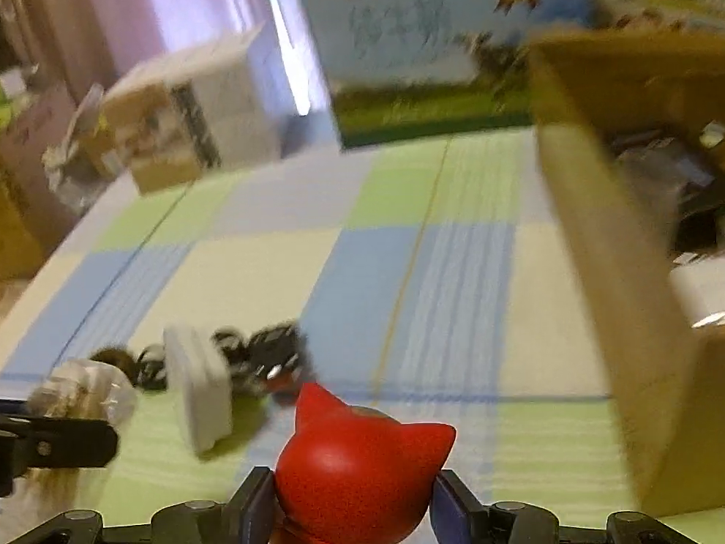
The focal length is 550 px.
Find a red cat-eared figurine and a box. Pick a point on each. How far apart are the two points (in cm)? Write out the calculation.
Red cat-eared figurine: pixel (356, 473), depth ≈ 12.7 cm
Box: pixel (418, 34), depth ≈ 45.4 cm
Offset in the image plane ≈ 33.5 cm
Depth offset = 45.4 - 12.7 = 32.7 cm
Total distance = √(offset in the image plane² + depth offset²) = √(33.5² + 32.7²) = 46.8 cm
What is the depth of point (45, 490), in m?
0.172
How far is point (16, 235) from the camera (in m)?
1.061
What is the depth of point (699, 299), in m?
0.271
